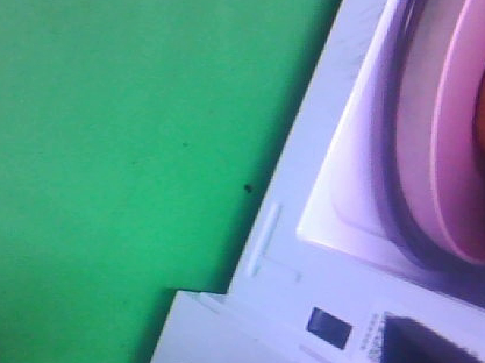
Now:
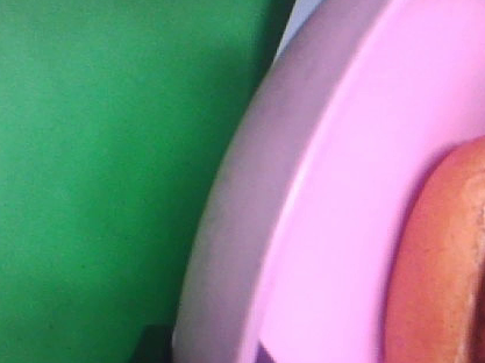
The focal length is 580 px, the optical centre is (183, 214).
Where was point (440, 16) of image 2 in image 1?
out of view
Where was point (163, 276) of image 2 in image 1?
[280, 88]
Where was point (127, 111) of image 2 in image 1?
out of view
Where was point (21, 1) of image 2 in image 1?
out of view
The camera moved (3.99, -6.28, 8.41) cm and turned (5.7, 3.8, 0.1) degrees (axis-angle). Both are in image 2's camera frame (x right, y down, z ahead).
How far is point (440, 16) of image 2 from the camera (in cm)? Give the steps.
Same point in image 1: out of view, so can't triangulate
Depth by eye ≈ 14.7 cm
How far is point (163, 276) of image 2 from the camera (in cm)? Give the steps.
Same point in image 1: (280, 88)
Lens distortion: small
With the camera's turn undone = (280, 88) rotated by (-5.7, -3.8, -0.1) degrees = (239, 148)
Parallax in y = 148 − 276 = -128 px
Pixels from centre = 148 − 214 = -66 px
Depth = (focal length × move down − pixels from centre × move ahead) ÷ parallax = (580 × (-6.28) − (-66) × 8.41) ÷ (-128) = (-3642.4 − (-555.06)) ÷ (-128) = -3087.34 ÷ (-128) = 24.1 cm
